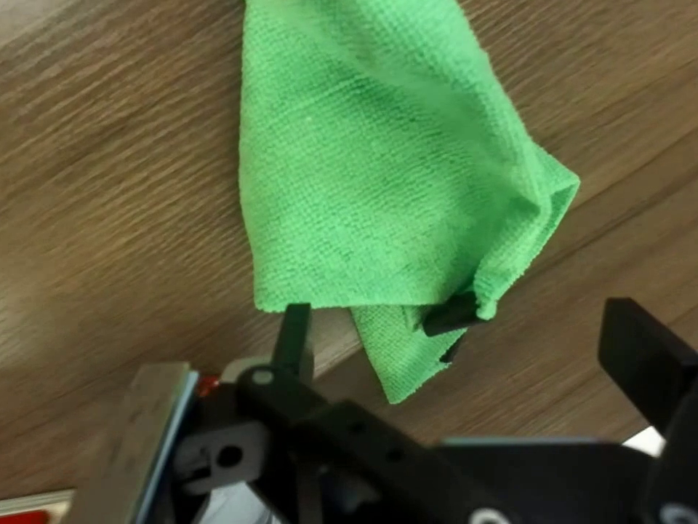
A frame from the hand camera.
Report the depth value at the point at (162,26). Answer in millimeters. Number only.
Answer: 201
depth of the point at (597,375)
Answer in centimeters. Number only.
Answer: 31.7
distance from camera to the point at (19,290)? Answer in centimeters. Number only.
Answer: 23.0
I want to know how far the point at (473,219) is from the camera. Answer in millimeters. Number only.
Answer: 223
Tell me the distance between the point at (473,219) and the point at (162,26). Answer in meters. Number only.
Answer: 0.142
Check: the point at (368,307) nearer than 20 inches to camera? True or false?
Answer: true
